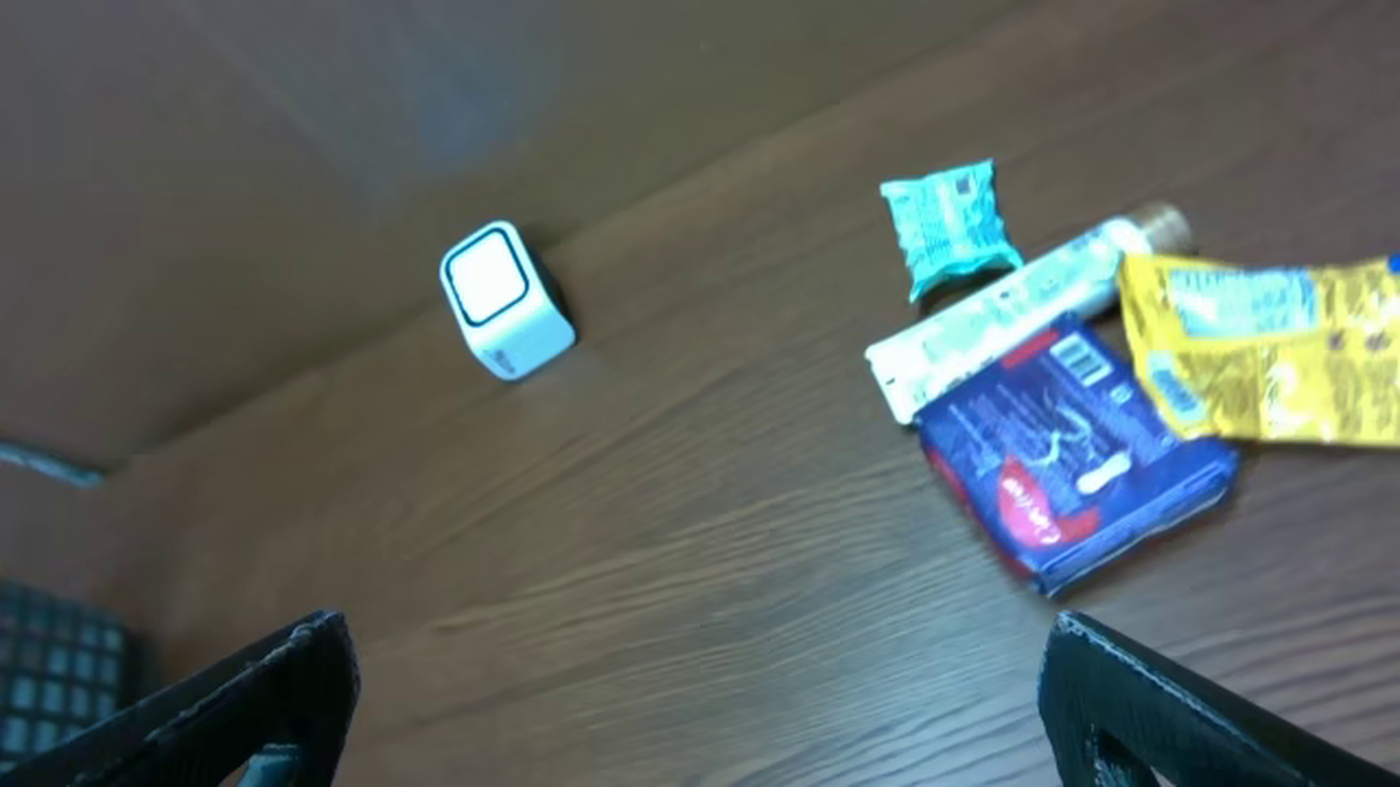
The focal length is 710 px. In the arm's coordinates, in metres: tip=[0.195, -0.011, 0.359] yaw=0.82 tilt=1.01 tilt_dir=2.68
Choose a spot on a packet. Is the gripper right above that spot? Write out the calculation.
Packet: at (1265, 350)
Where the gripper would land: (968, 760)
Error right in the image ~ 0.196 m
Error up in the image ~ 0.201 m
Image right, in the arm's axes = (cos(yaw), sin(yaw)) = (cos(0.82), sin(0.82)) = (0.682, 0.731)
Image up, in the arm's axes = (-sin(yaw), cos(yaw)) = (-0.731, 0.682)
Move = error right * image right + error up * image up = 0.196 * (0.682, 0.731) + 0.201 * (-0.731, 0.682) = (-0.013, 0.280) m
Goal = tip + move = (0.195, -0.011) + (-0.013, 0.280) = (0.182, 0.269) m
Length of the move = sqrt((-0.013)**2 + 0.280**2) = 0.280 m
Lined up (within 0.02 m)? 0.280 >= 0.02, so no
